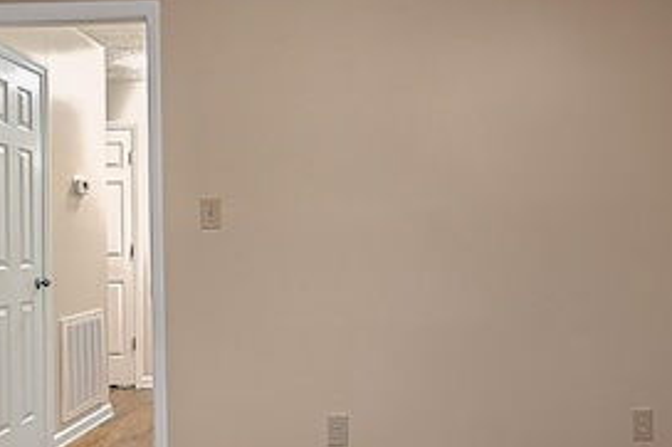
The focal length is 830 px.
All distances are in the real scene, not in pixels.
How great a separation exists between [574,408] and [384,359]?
2.53 ft

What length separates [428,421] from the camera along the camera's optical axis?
3251 mm

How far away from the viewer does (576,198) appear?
3229mm

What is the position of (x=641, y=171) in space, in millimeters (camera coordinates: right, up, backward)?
(1197, 202, -3217)

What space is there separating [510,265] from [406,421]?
74 centimetres

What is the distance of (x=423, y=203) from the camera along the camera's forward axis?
3274mm

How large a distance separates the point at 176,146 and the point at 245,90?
35 centimetres

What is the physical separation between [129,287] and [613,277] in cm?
420

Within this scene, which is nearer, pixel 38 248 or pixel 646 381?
pixel 646 381

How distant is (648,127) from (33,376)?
3.14 meters

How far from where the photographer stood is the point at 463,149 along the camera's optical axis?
129 inches

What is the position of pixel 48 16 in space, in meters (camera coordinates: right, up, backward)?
(-1.14, 0.82, -3.38)

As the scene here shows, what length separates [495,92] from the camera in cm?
327

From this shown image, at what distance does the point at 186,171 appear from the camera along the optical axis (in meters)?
3.32

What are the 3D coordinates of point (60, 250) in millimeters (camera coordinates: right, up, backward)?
(-1517, -154, -4689)

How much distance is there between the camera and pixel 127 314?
21.2 feet

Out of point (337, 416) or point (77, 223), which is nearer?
point (337, 416)

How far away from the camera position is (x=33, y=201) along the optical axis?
4.30 m

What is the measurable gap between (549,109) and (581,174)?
28cm

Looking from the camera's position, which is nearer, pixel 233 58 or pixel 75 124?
pixel 233 58

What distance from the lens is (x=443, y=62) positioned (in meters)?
3.28
